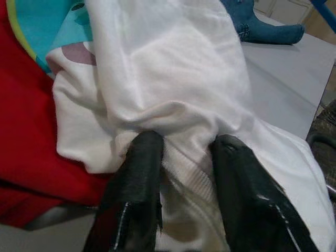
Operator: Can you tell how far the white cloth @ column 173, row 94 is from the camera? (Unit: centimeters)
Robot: 10.3
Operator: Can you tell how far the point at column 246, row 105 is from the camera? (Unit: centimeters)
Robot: 12.4
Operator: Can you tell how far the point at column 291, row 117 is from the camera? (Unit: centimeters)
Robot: 22.4
